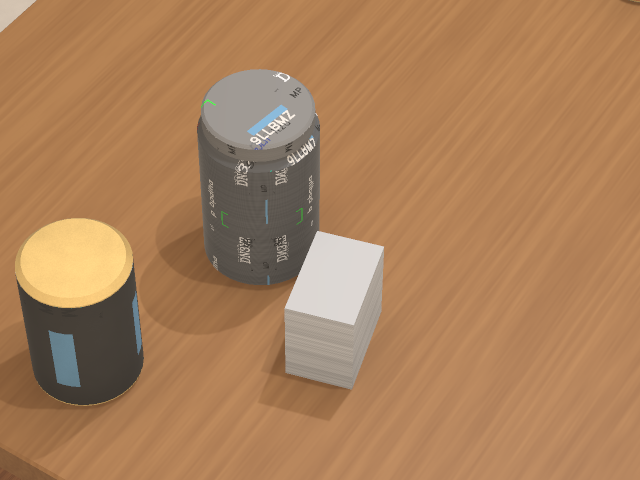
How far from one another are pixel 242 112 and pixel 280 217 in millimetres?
77

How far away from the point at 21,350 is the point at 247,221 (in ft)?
0.580

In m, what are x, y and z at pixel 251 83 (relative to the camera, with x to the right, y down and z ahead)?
(-0.045, -0.103, 1.228)

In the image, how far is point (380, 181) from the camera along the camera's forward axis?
1360 millimetres

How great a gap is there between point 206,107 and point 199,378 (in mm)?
181

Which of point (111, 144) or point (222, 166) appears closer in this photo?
point (222, 166)

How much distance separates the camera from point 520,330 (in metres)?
1.268

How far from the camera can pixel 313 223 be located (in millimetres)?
1272

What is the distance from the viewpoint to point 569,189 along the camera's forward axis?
1.355m

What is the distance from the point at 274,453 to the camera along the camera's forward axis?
120.0cm

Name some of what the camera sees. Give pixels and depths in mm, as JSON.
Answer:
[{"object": "jar", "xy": [259, 175], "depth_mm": 1203}]

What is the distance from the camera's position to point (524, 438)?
1.209 meters

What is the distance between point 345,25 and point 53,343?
424 millimetres

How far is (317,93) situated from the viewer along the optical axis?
1421 mm

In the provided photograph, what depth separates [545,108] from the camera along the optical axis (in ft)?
4.629

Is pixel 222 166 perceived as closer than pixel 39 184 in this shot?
Yes

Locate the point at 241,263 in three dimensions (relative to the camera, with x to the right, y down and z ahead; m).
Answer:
(-0.054, 0.016, 1.272)

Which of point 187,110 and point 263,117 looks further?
point 187,110
